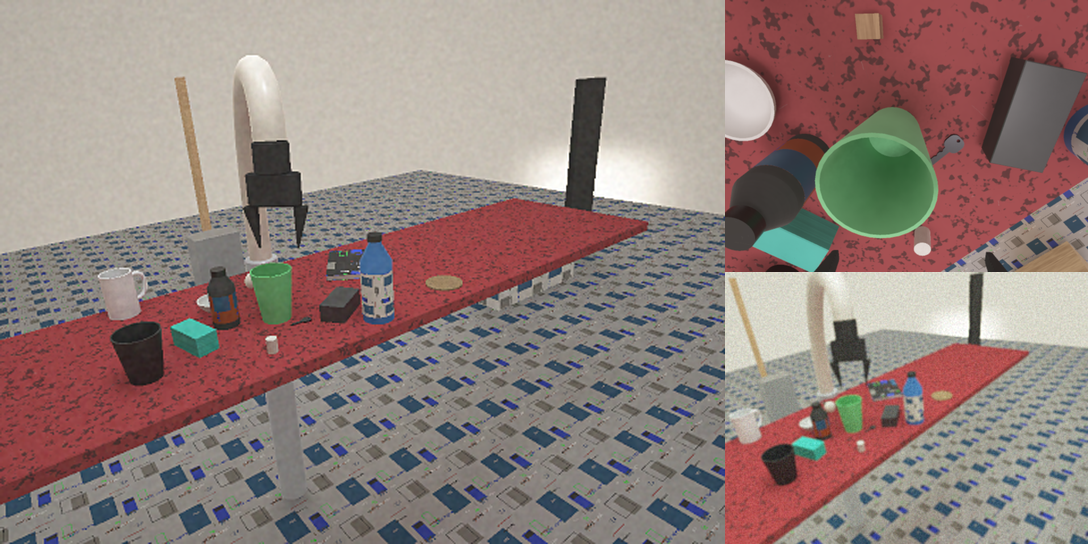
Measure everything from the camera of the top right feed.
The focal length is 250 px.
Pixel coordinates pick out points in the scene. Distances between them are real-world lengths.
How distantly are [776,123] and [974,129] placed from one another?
216mm

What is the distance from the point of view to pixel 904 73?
25.0 cm

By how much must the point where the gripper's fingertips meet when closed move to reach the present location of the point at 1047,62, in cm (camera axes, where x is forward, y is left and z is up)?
(10.9, -13.4, 13.3)

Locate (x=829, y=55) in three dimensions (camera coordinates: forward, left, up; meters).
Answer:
(0.248, 0.075, 0.080)

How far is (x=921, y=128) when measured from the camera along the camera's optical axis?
0.271 meters

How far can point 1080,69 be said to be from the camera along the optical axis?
0.238m

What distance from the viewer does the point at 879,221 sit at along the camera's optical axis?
198mm

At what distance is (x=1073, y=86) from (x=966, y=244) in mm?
229

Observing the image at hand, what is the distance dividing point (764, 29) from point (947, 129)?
0.675ft

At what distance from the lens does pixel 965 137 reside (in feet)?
0.890

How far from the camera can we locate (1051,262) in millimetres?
1289

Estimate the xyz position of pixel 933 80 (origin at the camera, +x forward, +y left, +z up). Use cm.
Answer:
(25.1, -2.7, 5.6)

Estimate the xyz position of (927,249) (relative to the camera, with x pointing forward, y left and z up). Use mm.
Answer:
(297, -26, -135)

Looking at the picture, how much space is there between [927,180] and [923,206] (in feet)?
0.067

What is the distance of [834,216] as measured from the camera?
183 mm

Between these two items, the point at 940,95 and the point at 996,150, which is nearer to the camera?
the point at 996,150

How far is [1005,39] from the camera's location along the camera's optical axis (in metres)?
0.233

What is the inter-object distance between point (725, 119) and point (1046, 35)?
33.0 centimetres

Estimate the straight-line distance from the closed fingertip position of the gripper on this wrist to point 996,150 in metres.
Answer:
0.142

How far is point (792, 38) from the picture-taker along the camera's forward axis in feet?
0.801

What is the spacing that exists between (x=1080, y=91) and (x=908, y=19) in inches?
7.30
